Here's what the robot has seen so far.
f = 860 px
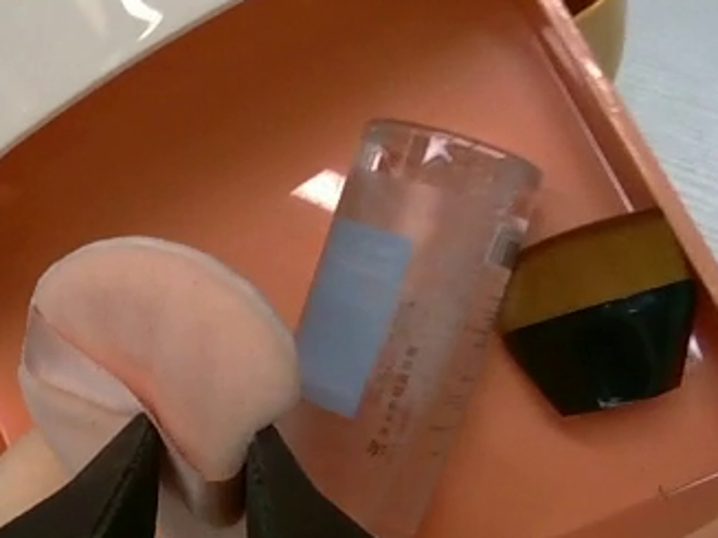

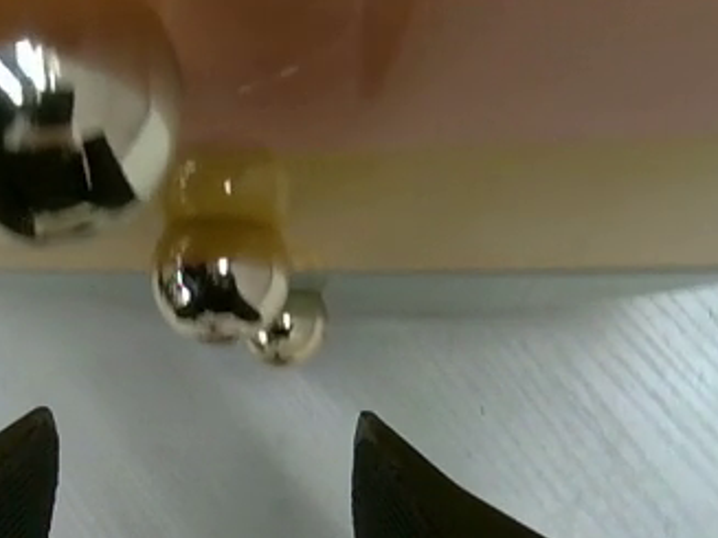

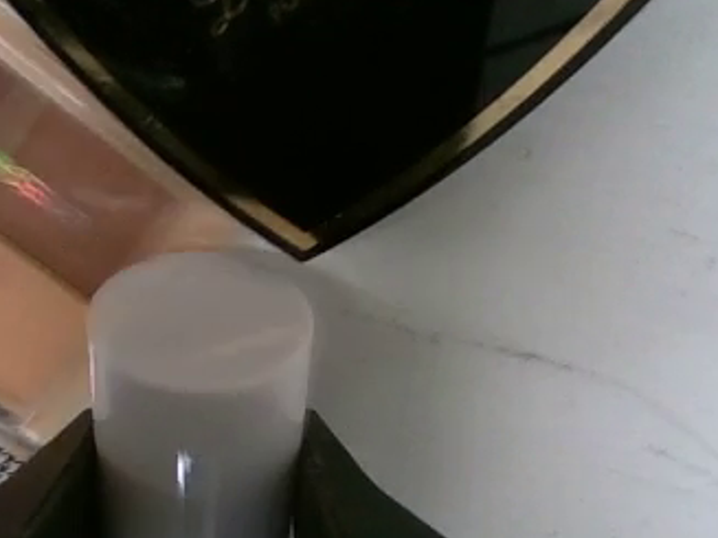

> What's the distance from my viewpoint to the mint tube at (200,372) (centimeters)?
11.0 cm
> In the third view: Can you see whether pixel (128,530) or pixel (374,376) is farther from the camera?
pixel (374,376)
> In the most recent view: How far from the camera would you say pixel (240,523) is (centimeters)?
12.2 cm
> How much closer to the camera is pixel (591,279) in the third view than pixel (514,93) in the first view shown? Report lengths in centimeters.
7.9 cm
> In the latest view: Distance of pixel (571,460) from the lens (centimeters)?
15.1 cm
